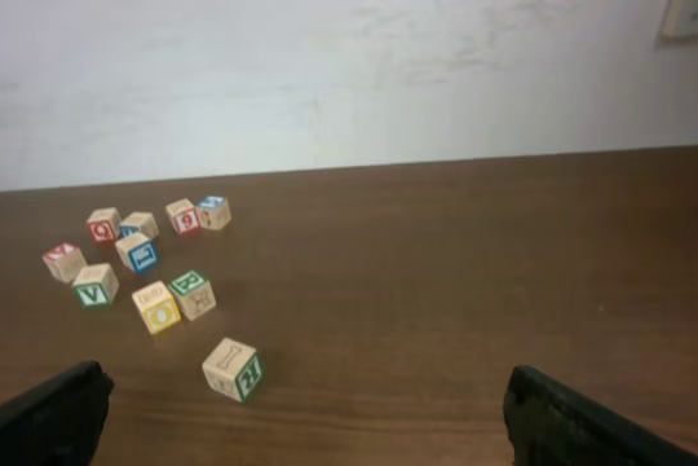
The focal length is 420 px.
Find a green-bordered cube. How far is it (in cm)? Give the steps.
Position in the image: (234, 369)
Opposite edges: (208, 356), (259, 381)
Span in the image = √((259 - 208)² + (381 - 356)²) = 57 px
Actual span ≈ 4.3 cm
Depth = focal length × actual span / span in the image = 420 × 4.3 / 57 = 31.7 cm
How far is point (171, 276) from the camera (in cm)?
45.6
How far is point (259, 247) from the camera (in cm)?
48.1
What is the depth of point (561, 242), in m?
0.420
